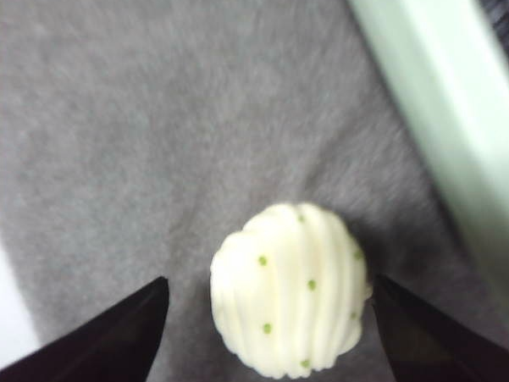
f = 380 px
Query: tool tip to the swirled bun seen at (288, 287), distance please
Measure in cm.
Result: 0.9cm, roughly.
